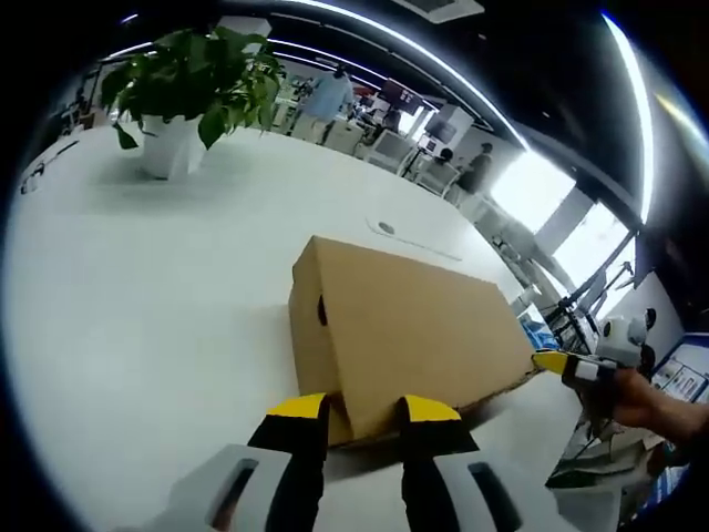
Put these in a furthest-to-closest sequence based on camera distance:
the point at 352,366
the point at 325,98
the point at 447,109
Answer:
the point at 447,109
the point at 325,98
the point at 352,366

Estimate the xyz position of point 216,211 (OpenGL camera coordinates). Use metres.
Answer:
(-0.223, 0.116, -0.286)

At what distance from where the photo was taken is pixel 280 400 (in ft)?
0.564

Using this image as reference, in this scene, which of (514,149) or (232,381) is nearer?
(232,381)

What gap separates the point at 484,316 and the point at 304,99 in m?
2.764

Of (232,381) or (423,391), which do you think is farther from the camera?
(232,381)

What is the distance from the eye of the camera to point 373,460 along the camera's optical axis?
6.57 inches

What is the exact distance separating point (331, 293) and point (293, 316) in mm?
75

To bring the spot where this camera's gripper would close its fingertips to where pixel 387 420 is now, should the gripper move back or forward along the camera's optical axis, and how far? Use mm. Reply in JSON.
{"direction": "back", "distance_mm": 19}

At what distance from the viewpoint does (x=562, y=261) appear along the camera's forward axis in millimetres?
3008

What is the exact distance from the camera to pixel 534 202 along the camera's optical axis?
3.406 m

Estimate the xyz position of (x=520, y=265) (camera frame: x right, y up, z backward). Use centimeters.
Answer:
(204.0, 29.7, -257.8)

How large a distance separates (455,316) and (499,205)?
498.2 centimetres

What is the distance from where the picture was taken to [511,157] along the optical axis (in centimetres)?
373.1

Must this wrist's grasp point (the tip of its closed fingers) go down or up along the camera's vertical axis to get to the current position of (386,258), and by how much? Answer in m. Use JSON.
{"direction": "up", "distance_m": 0.074}

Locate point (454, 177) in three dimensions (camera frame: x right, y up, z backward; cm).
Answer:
(122.3, 150.0, -276.5)

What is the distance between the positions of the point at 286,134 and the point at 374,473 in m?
2.984

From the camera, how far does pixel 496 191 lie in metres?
4.048

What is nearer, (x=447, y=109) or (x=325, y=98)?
(x=325, y=98)

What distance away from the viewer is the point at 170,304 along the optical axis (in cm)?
17.0

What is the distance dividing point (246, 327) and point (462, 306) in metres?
0.206

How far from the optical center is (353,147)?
2.532 m

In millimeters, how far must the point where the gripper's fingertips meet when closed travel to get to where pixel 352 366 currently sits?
11

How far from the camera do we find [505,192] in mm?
3892

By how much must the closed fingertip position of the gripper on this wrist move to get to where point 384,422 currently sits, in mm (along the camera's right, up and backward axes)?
(13, -18, 20)

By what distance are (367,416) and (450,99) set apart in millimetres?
6373

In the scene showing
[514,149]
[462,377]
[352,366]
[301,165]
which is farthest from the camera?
[514,149]
